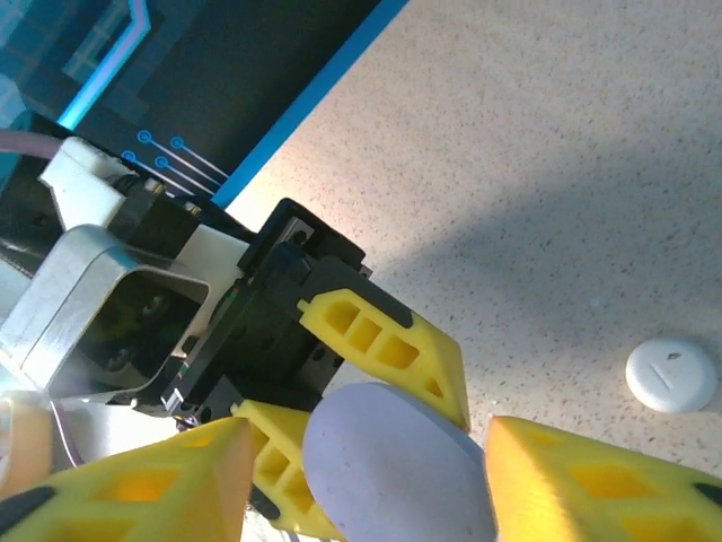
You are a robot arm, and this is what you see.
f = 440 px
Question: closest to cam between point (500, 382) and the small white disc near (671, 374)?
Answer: small white disc near (671, 374)

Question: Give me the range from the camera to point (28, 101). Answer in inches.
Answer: 20

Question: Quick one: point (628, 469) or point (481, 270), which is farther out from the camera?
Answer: point (481, 270)

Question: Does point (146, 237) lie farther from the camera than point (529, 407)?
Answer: No

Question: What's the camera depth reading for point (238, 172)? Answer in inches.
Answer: 27

